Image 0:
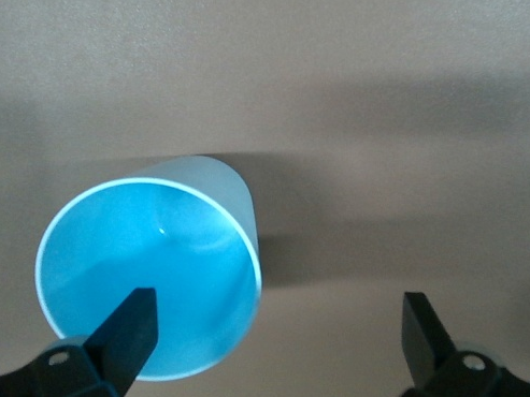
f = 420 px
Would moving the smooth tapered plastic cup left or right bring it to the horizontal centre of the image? right
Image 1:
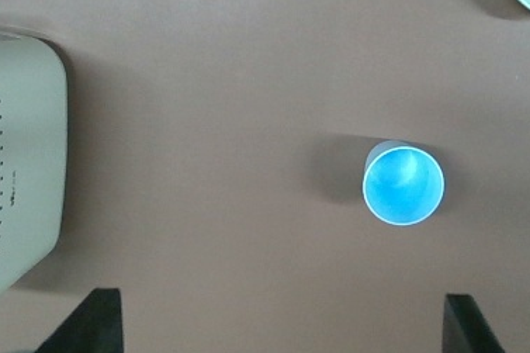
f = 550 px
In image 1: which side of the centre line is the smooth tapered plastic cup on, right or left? right
